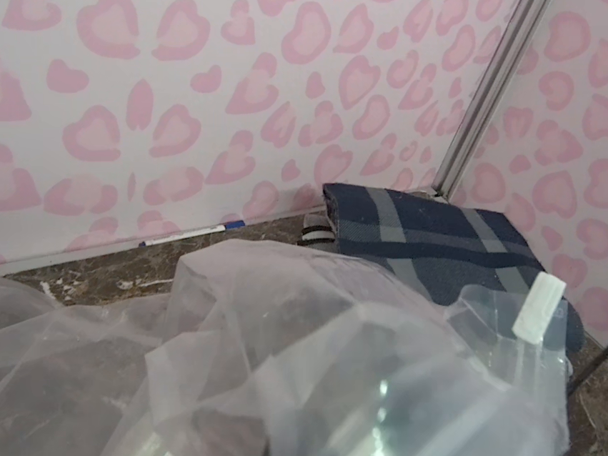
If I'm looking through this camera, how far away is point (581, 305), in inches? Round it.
31 in
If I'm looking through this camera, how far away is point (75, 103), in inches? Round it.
18 in
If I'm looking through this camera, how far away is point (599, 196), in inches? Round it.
29 in
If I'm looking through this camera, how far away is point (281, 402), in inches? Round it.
3 in
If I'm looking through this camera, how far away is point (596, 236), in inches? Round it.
30 in
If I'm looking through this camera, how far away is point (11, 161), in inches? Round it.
18 in
